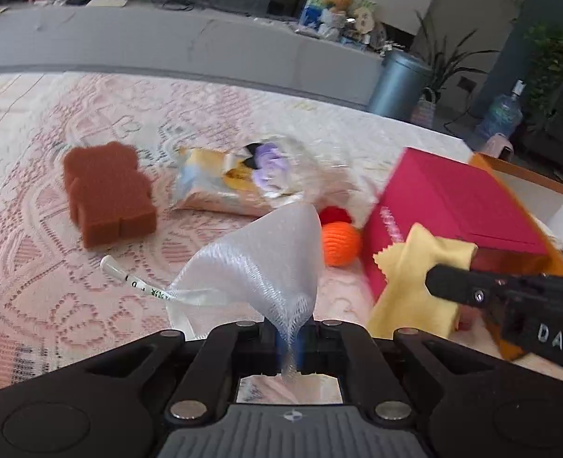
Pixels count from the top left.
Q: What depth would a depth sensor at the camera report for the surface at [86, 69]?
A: 1369 millimeters
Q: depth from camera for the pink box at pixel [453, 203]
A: 244 millimeters
